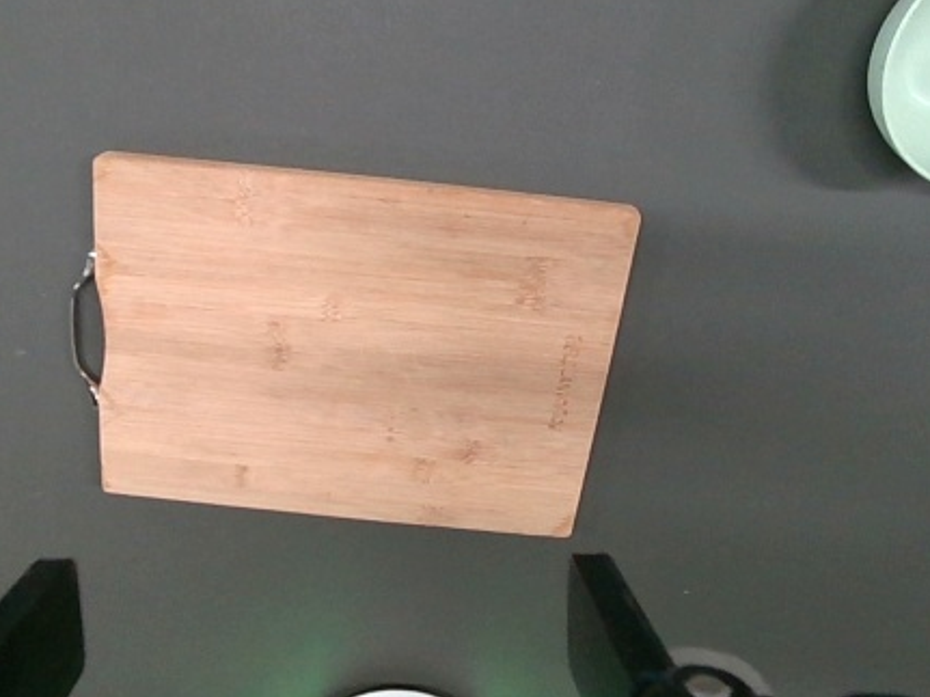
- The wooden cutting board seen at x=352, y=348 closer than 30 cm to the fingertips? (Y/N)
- N.
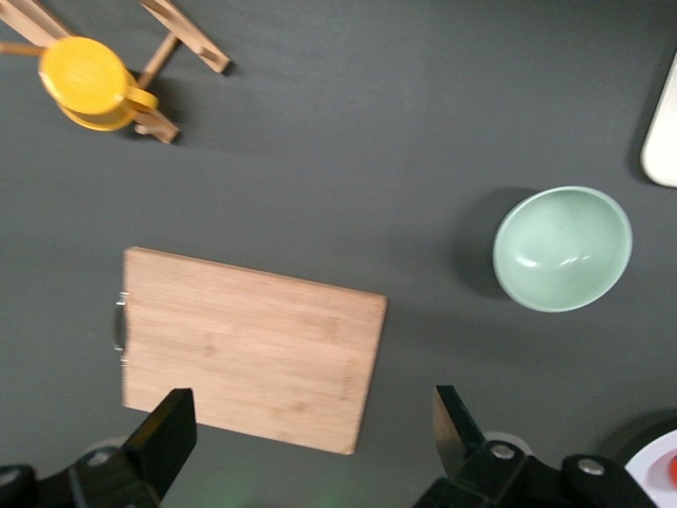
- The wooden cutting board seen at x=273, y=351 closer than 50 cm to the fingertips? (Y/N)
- Y.
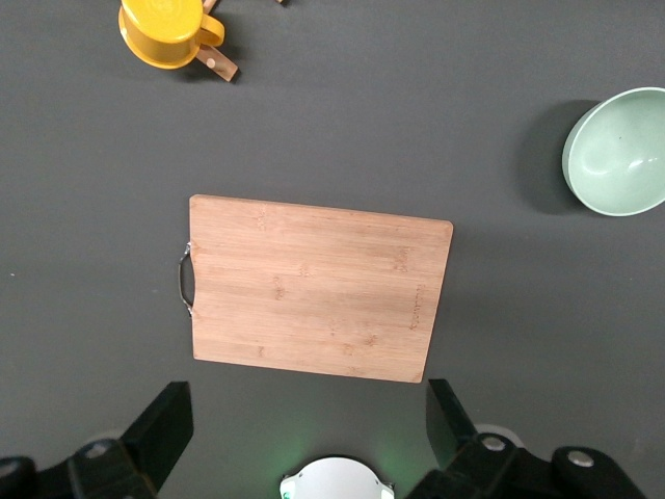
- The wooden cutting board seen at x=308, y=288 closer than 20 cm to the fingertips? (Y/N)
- N.
